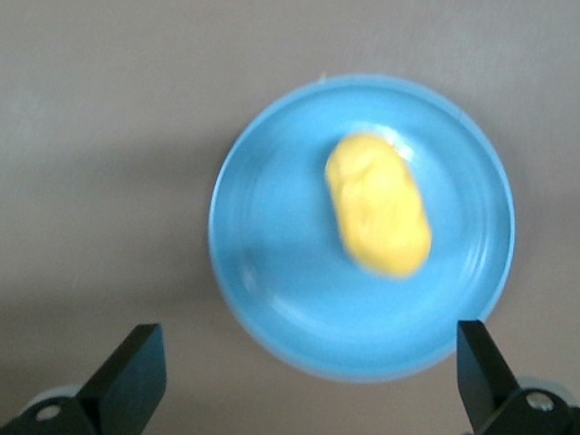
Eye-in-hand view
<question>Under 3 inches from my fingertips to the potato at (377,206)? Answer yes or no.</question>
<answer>no</answer>
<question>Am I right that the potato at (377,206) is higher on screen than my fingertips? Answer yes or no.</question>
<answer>yes</answer>
